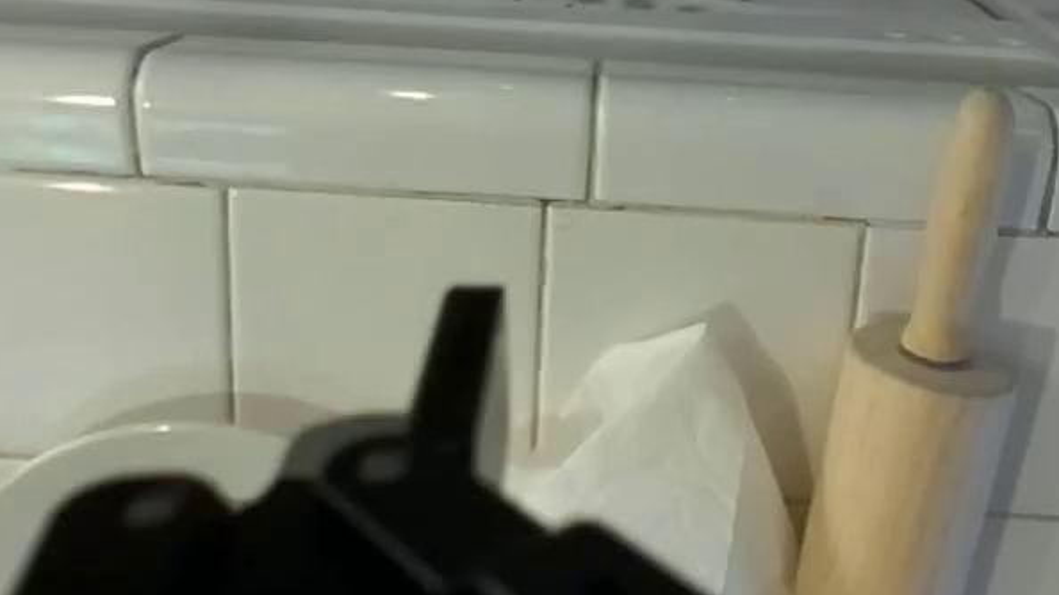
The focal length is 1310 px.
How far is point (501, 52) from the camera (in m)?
0.509
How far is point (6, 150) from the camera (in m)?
0.451
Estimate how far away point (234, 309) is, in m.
0.469
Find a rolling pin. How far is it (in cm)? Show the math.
Position in the image: (919, 419)
Edges: (847, 352), (1006, 393)
Apparent size = √((1006 - 847)² + (393 - 352)²) = 164 px
Actual size ≈ 5.2 cm
Distance = focal length · actual size / apparent size = 1310 · 5.2 / 164 = 41.5 cm
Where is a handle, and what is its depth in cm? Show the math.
Position in the image: (935, 339)
Edges: (931, 361), (982, 90)
Apparent size = √((982 - 931)² + (361 - 90)²) = 276 px
Actual size ≈ 9.0 cm
Distance = focal length · actual size / apparent size = 1310 · 9.0 / 276 = 42.7 cm
